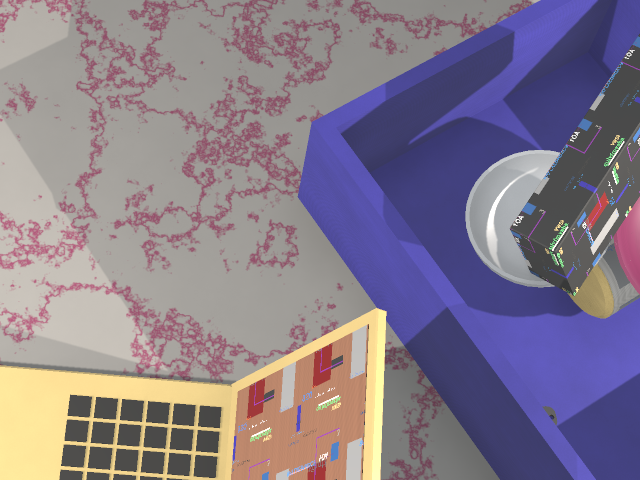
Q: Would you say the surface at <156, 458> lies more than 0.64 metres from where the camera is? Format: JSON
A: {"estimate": true}
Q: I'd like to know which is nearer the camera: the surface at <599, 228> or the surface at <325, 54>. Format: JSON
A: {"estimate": "surface at <599, 228>"}
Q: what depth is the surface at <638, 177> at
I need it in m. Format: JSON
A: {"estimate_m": 1.15}
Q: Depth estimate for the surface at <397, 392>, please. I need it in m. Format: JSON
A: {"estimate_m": 1.21}
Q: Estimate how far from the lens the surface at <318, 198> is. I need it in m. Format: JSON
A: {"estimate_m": 1.23}
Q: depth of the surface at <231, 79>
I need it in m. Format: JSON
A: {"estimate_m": 1.31}
